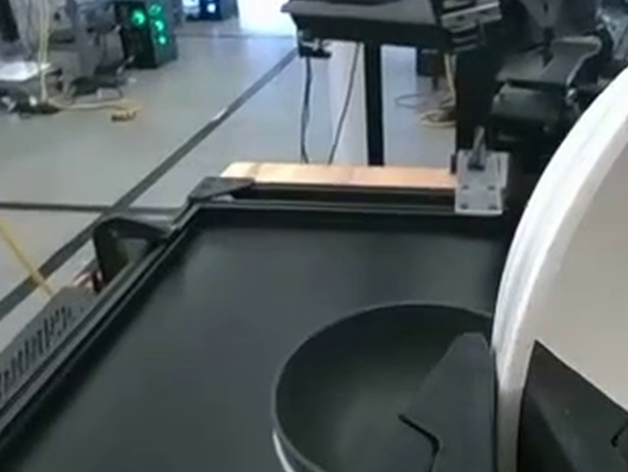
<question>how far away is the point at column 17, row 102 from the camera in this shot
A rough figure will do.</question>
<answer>430 cm</answer>
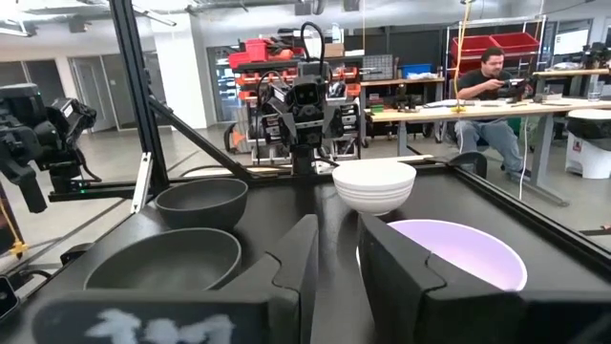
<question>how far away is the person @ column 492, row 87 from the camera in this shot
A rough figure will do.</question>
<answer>263 cm</answer>
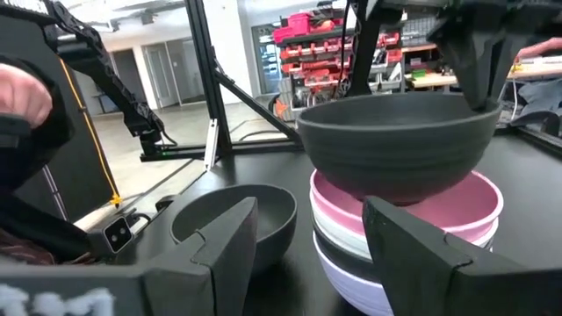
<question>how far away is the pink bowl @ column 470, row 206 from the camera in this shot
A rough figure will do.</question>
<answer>24 cm</answer>
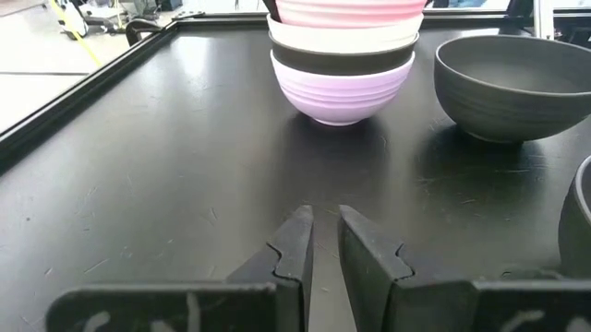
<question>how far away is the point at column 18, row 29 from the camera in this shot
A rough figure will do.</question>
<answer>390 cm</answer>
